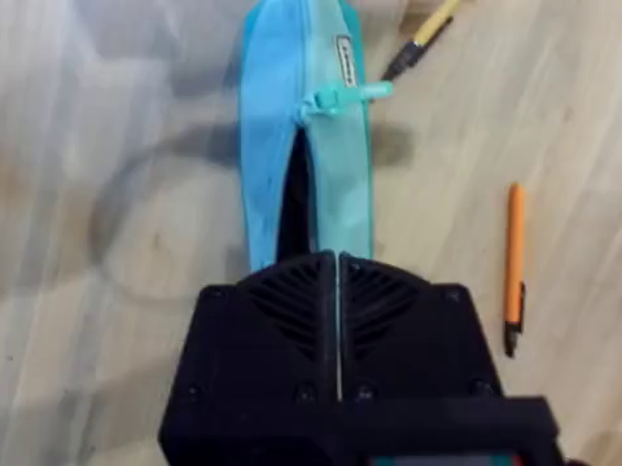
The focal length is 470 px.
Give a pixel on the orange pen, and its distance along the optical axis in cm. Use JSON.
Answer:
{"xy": [515, 259], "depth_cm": 37.2}

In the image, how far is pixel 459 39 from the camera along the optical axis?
1.098 ft

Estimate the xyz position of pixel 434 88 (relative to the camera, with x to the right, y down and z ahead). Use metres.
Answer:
(0.090, -0.106, 0.342)

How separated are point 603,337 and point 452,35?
287mm

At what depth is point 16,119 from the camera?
327mm

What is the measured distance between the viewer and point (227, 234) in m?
0.357

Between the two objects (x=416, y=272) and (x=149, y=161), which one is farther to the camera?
(x=416, y=272)

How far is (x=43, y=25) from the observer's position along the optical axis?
313 mm

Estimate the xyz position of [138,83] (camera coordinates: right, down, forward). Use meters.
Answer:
(-0.118, -0.102, 0.327)

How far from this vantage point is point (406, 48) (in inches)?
12.85

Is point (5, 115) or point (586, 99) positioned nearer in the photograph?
point (5, 115)

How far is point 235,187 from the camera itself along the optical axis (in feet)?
1.145

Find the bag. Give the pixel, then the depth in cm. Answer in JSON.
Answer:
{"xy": [303, 143], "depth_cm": 25.8}

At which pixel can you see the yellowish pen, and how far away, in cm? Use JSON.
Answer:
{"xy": [429, 30], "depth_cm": 32.4}

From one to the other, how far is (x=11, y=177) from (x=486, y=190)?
34.5 centimetres

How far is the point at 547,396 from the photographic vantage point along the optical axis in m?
0.413

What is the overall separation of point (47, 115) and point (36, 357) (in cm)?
18.3

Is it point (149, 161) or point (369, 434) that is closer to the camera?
point (369, 434)

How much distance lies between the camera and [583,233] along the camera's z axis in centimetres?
37.9

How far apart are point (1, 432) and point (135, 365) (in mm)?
118
